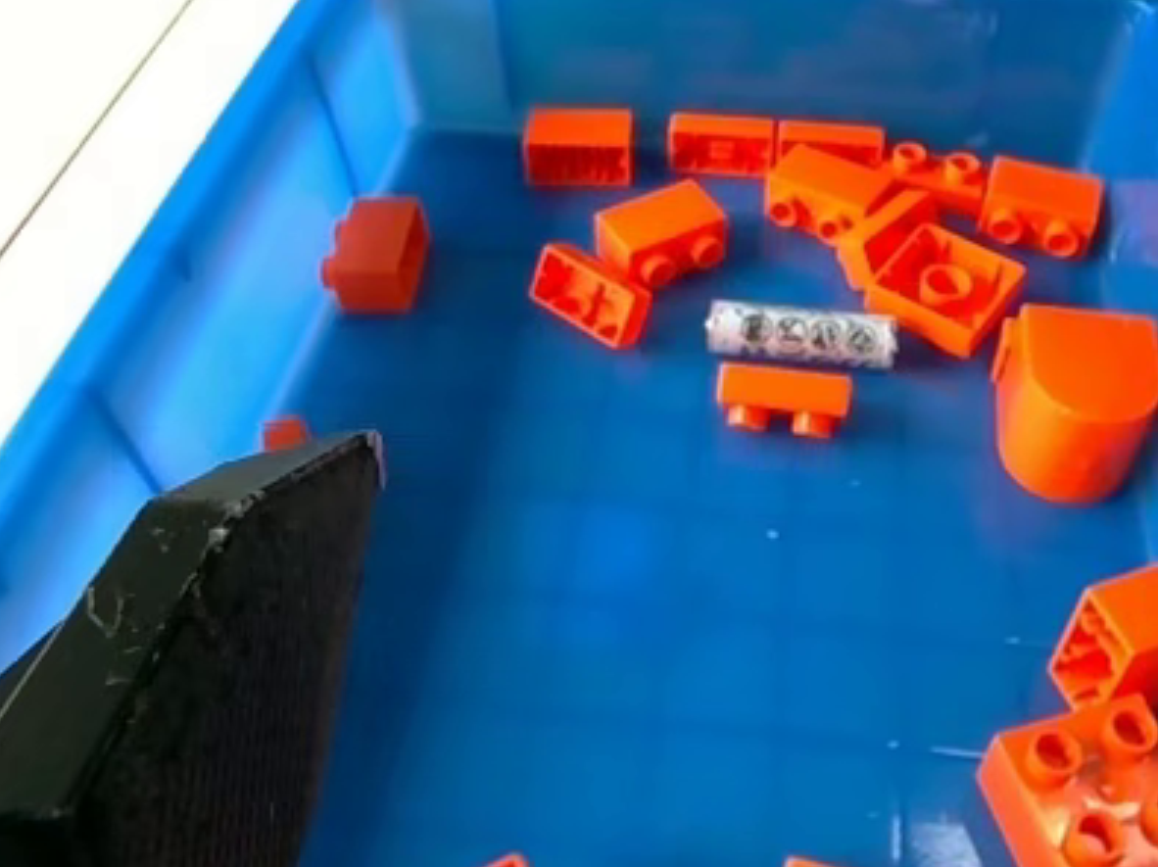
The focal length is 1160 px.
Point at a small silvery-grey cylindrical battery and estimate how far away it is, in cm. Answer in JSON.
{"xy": [771, 333], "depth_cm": 28.4}
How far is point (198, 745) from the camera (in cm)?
6.4
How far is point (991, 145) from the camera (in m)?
0.34
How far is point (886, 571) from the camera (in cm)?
25.2
